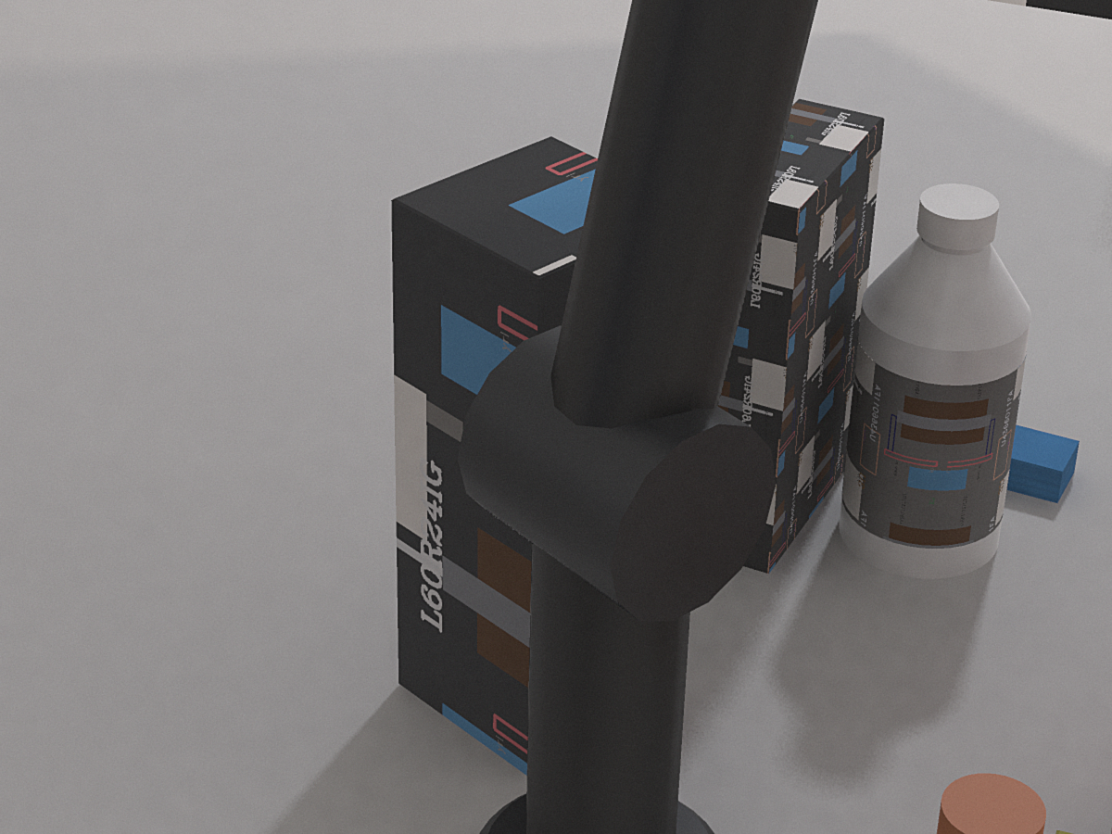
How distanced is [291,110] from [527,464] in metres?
0.69

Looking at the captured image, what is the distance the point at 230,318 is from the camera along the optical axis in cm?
115.5

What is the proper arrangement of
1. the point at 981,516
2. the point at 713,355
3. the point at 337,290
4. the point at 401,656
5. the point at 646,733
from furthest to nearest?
1. the point at 337,290
2. the point at 981,516
3. the point at 401,656
4. the point at 646,733
5. the point at 713,355

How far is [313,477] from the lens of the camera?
1.04 metres

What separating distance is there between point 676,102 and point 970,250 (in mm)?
311

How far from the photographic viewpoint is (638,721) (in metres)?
0.74

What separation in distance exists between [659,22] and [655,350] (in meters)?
0.09

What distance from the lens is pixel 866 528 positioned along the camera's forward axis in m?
0.99

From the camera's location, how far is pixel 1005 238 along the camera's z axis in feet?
4.07

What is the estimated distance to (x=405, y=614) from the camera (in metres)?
0.90

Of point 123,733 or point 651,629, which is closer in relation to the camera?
point 651,629

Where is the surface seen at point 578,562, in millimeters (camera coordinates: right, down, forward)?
(6, 41, 694)

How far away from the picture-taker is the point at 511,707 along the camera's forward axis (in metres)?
0.87

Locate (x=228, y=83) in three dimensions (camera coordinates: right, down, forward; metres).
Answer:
(-0.184, -0.187, 1.375)

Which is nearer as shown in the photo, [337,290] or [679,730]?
[679,730]

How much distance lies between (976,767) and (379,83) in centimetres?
63.2

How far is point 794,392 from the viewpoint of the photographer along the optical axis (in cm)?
95.6
